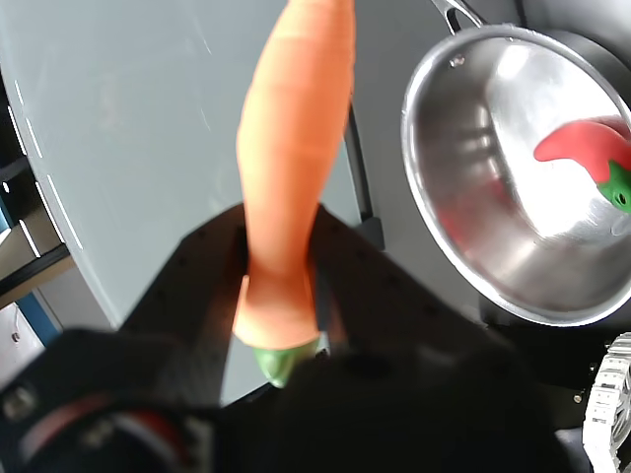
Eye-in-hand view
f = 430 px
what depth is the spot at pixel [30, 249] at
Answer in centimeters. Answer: Around 207.3 centimeters.
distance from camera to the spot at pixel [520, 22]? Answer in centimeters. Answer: Somewhere near 26.3 centimeters.
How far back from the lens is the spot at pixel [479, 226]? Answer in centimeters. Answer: Looks like 34.8 centimeters.
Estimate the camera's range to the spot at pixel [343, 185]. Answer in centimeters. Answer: Close to 57.2 centimeters.
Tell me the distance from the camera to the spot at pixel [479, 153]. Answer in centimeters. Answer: Approximately 34.4 centimeters.
